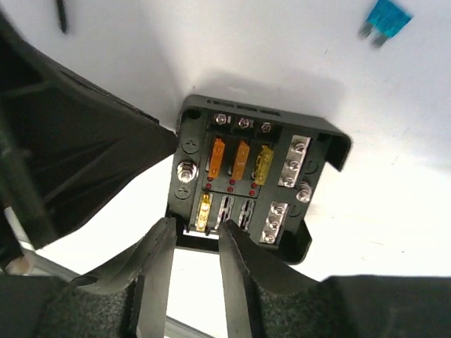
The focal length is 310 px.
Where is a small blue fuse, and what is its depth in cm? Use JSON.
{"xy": [387, 17], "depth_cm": 15.7}
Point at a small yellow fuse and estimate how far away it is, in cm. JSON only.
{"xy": [265, 158], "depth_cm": 16.3}
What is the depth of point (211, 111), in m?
0.151
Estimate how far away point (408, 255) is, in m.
0.233
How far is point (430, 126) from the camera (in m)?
0.186
